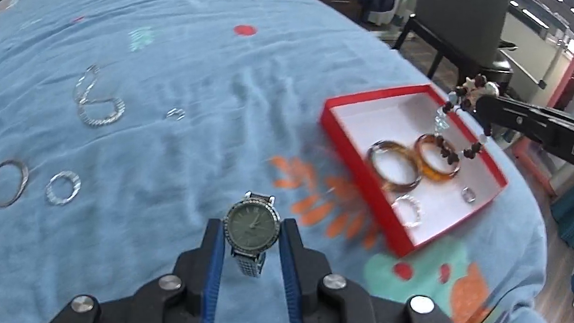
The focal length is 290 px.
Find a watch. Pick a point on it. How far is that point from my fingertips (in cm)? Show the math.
Where the fingertips would meet: pixel (252, 226), depth ≈ 13.1 cm
Watch: pixel (252, 222), depth ≈ 11.0 cm
Ahead = object depth - fingertip depth = 11.0 - 13.1 = -2.1 cm
Right of the fingertips ≈ 0.0 cm
Down from the fingertips ≈ -0.7 cm
Distance = sqrt(ahead^2 + right^2 + down^2) = sqrt((-2.1)^2 + 0.0^2 + (-0.7)^2) = 2.2 cm
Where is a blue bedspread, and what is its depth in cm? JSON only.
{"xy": [179, 20], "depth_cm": 55.6}
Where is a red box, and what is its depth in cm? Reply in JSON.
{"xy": [400, 115], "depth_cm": 39.2}
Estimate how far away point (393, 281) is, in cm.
23.7
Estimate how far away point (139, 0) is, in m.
0.636
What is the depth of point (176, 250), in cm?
24.6
